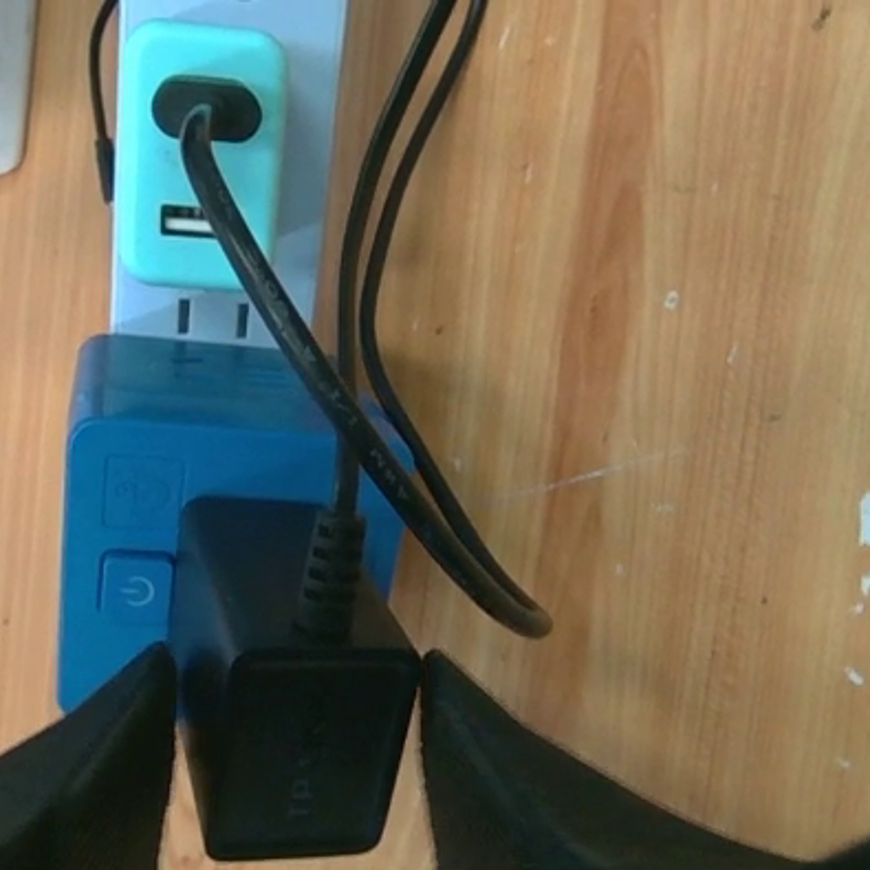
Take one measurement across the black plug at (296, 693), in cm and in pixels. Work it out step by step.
Physical span: about 5.4 cm
Opposite edges: (288, 503), (304, 855)
Span in pixels = sqrt((304 - 288)^2 + (855 - 503)^2) = 352 px
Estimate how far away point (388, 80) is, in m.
0.231
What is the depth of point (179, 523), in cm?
15.5
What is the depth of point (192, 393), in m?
0.163
